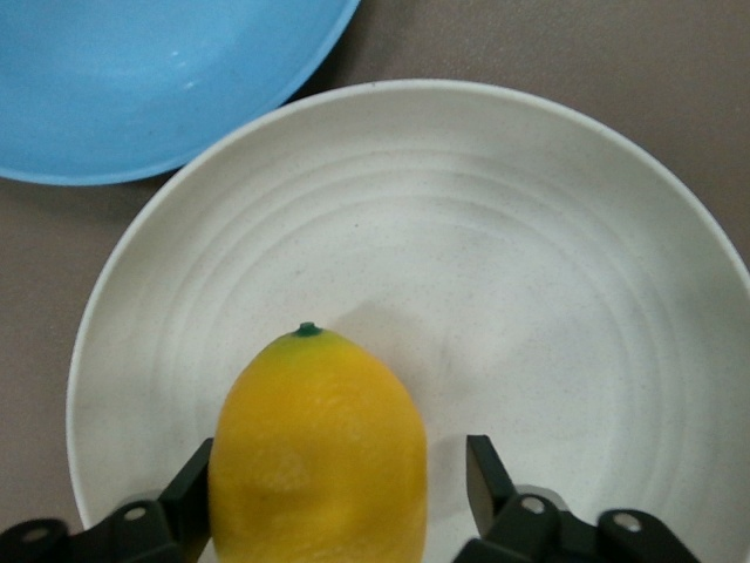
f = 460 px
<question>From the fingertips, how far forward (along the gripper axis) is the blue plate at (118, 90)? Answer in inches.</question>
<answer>0.3 in</answer>
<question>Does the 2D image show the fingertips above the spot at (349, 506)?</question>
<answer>yes</answer>
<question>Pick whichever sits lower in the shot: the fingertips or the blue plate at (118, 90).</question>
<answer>the fingertips</answer>
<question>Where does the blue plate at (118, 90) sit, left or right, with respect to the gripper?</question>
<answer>left</answer>
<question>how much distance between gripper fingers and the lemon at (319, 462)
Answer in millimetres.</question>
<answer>56 mm</answer>
